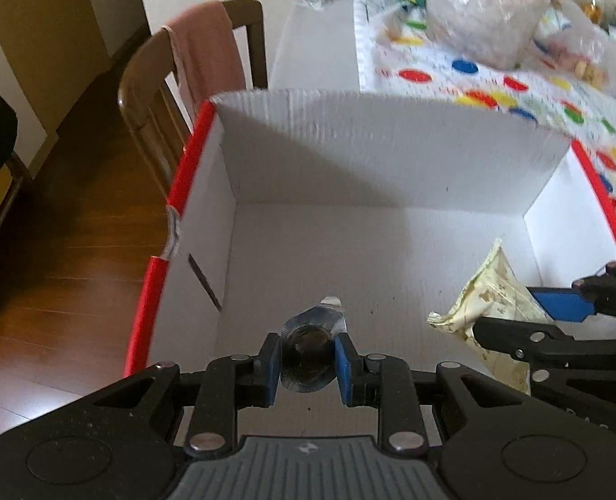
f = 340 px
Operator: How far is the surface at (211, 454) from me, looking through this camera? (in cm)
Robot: approximately 5.5cm
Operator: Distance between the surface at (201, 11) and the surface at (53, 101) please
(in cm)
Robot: approximately 158.4cm
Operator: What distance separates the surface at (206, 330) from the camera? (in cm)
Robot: approximately 18.7cm
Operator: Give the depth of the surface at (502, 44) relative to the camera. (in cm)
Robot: approximately 37.9cm
